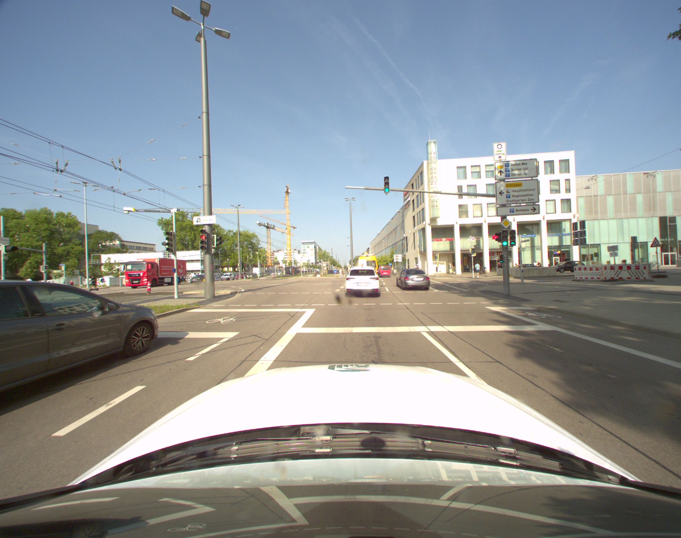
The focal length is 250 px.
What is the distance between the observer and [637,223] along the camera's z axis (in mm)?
47364

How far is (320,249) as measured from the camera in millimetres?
54833

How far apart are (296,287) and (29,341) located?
17887 mm

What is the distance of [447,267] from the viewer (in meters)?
52.8

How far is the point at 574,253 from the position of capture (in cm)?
4531

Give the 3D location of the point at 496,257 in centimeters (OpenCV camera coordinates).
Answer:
(3064, -198, 5171)

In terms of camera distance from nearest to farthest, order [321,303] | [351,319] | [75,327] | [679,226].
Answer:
[75,327], [351,319], [321,303], [679,226]

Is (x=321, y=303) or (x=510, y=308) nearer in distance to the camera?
(x=510, y=308)

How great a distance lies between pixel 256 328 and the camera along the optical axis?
670 centimetres

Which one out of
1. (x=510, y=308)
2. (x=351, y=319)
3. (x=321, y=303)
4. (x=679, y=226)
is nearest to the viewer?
(x=351, y=319)

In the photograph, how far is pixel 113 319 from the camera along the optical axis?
4.20 meters

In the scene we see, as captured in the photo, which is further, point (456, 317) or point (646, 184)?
point (646, 184)

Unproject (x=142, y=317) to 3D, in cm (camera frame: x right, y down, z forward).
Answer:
(-375, 92, 471)

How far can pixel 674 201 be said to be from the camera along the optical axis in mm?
46921

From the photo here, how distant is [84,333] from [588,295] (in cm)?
1593

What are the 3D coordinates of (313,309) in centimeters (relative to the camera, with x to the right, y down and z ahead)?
(-120, 155, 959)

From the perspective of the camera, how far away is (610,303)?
8960mm

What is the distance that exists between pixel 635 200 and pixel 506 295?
59403 mm

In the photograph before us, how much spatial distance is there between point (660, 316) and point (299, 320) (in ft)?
31.2

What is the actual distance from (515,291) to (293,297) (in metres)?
11.9

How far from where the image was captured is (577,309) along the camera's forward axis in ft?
25.9

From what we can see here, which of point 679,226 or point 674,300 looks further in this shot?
point 679,226

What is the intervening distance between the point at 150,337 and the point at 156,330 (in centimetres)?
23
